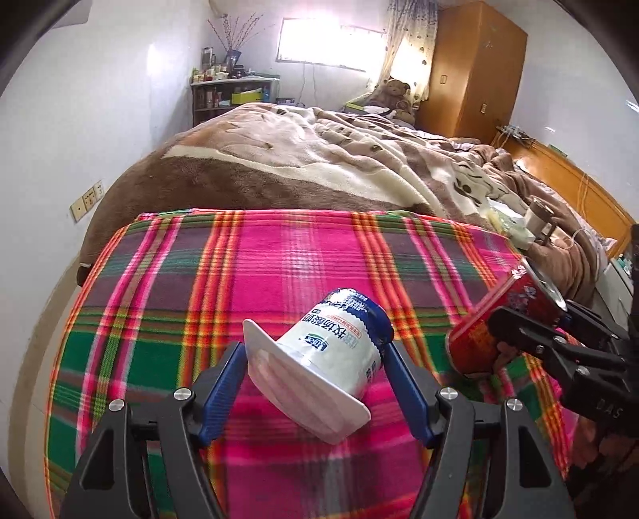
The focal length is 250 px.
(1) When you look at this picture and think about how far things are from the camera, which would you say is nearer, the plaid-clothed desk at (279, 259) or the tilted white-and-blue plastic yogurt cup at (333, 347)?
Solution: tilted white-and-blue plastic yogurt cup
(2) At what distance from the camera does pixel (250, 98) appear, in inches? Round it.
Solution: 61
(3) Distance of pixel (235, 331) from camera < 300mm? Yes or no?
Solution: yes
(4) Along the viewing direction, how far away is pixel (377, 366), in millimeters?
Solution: 107
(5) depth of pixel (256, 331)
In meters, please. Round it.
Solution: 0.10
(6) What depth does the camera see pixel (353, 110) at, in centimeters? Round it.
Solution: 177
